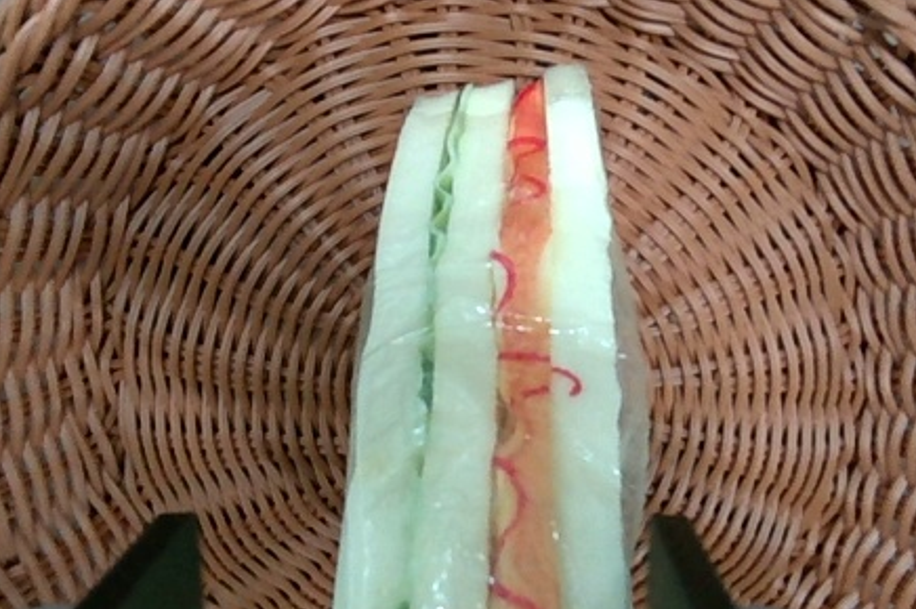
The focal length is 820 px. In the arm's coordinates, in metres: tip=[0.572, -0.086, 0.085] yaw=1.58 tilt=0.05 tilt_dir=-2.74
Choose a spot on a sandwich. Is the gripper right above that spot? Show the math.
Sandwich: pixel (419, 555)
Spot straight below the gripper: (430, 532)
Error right in the picture ≈ 0.000 m
Error up in the picture ≈ 0.010 m, ignoring height (the point only appears below the landing spot because of the viewpoint)
Picture right, in the arm's axes = (cos(yaw), sin(yaw)) = (cos(1.58), sin(1.58)) = (-0.009, 1.000)
Picture up, in the arm's axes = (-sin(yaw), cos(yaw)) = (-1.000, -0.009)
Move = error right × picture right + error up × picture up = 0.000 × (-0.009, 1.000) + 0.010 × (-1.000, -0.009) = (-0.010, 0.000) m
Target = tip + move = (0.572, -0.086) + (-0.010, 0.000) = (0.562, -0.086) m
Length of the move = √((-0.010)² + 0.000²) = 0.010 m
Lined up (within 0.02 m)? 0.010 < 0.02, so yes
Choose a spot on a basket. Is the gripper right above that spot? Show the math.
Basket: pixel (129, 282)
Spot straight below the gripper: (430, 532)
Error right in the picture ≈ -0.094 m
Error up in the picture ≈ 0.042 m
Picture right, in the arm's axes = (cos(yaw), sin(yaw)) = (cos(1.58), sin(1.58)) = (-0.009, 1.000)
Picture up, in the arm's axes = (-sin(yaw), cos(yaw)) = (-1.000, -0.009)
Move = error right × picture right + error up × picture up = -0.094 × (-0.009, 1.000) + 0.042 × (-1.000, -0.009) = (-0.041, -0.094) m
Target = tip + move = (0.572, -0.086) + (-0.041, -0.094) = (0.531, -0.180) m
Length of the move = √((-0.041)² + (-0.094)²) = 0.103 m
Lined up (within 0.02 m)? 0.103 ≥ 0.02, so no
